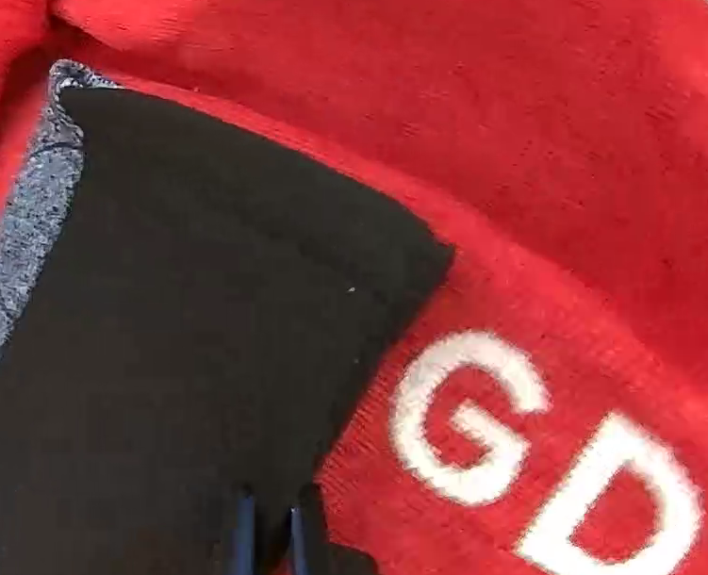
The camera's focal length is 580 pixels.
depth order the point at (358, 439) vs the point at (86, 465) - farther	the point at (86, 465)
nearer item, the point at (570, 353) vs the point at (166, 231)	the point at (570, 353)
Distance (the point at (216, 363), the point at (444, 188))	68 mm
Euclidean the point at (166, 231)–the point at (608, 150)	110 mm
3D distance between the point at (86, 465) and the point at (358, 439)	83 mm
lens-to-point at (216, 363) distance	134 mm
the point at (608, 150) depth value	118 mm
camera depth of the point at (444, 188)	132 mm
